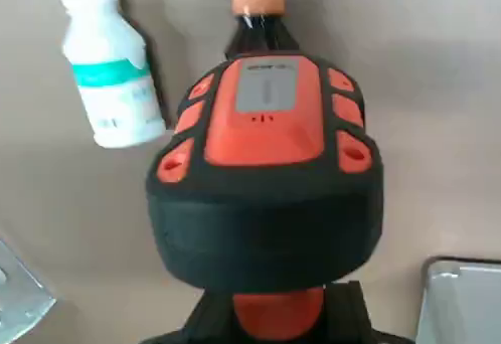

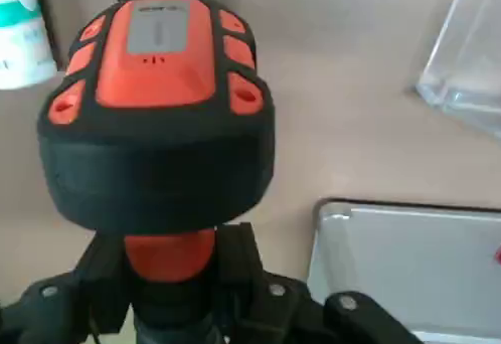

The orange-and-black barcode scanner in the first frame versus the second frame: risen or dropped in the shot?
Dropped
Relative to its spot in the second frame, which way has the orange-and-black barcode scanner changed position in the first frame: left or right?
Right
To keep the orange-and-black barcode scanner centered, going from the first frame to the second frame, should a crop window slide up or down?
Up
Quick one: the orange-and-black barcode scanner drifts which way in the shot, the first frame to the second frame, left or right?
Left
